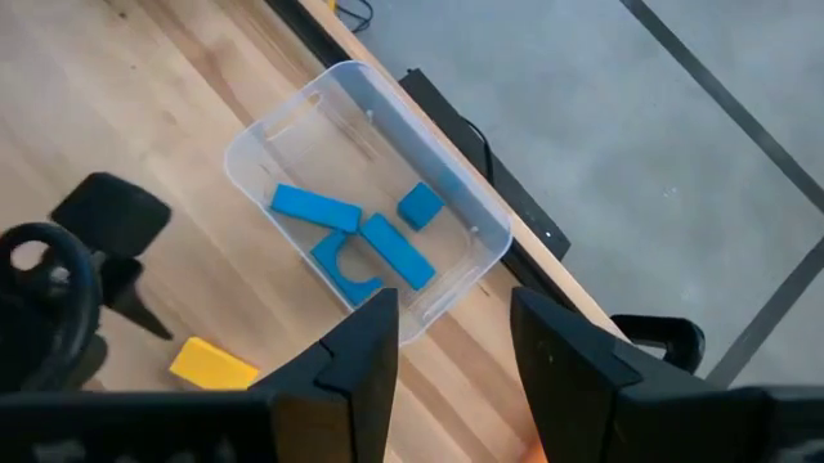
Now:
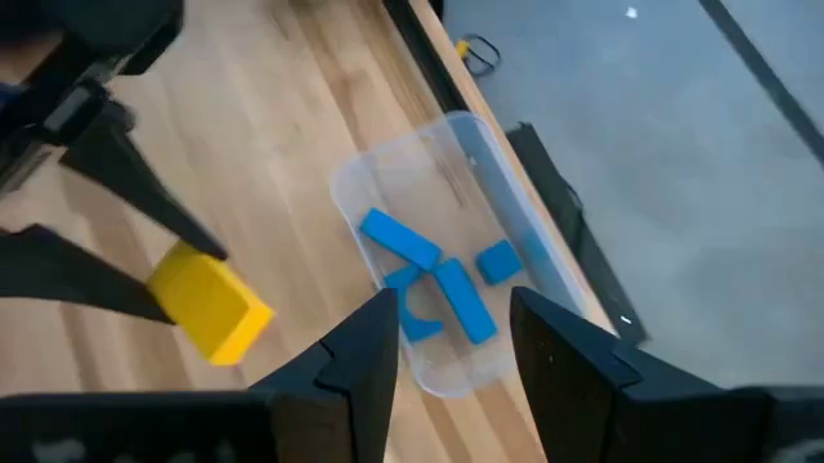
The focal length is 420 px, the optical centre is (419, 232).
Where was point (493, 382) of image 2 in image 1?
[442, 318]
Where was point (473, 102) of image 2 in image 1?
[354, 51]
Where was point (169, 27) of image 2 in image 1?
moved
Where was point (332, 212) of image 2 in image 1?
[237, 199]
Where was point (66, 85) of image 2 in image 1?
moved
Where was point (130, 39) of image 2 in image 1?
moved
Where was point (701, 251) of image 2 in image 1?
[597, 156]
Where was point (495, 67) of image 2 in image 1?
[369, 21]
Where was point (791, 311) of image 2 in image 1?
[677, 190]
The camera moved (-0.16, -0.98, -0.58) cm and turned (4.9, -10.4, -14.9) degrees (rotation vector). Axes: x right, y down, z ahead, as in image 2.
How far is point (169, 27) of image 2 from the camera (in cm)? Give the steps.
Same point in image 1: it moved, so can't triangulate
Estimated depth ≈ 17.6 cm
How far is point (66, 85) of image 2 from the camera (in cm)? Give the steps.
Same point in image 1: it moved, so can't triangulate
Estimated depth ≈ 15.5 cm
